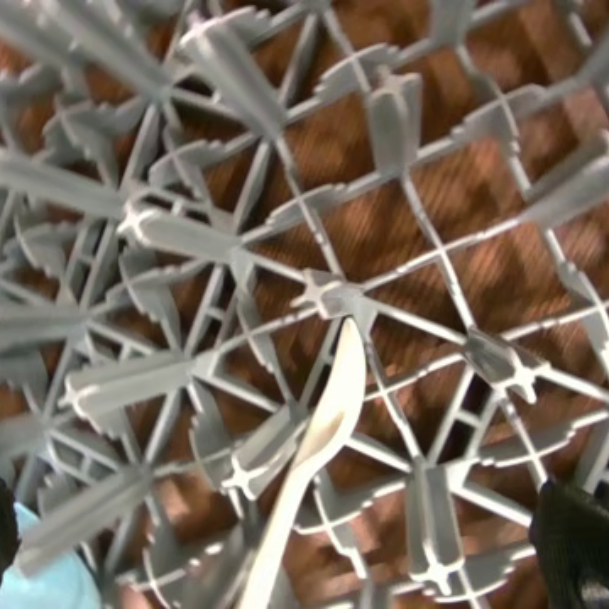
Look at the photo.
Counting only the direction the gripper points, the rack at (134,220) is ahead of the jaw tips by 2.8 in.
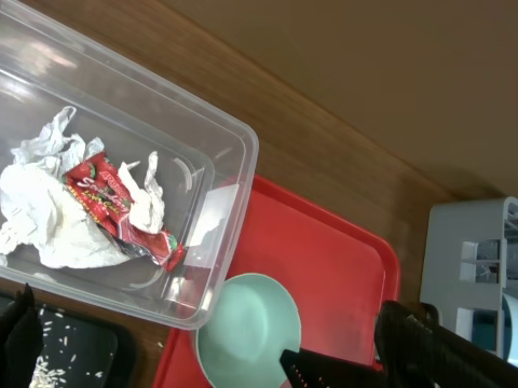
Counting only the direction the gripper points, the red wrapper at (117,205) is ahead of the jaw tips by 8.9 in.
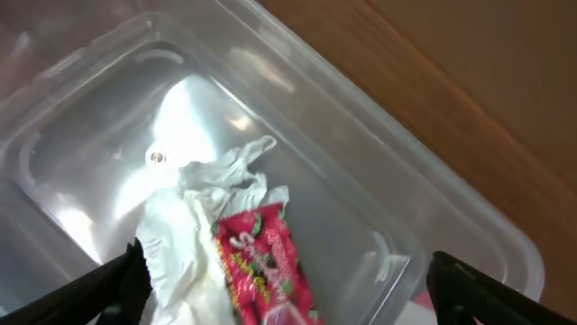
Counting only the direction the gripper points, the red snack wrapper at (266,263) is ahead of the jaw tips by 2.9 in.
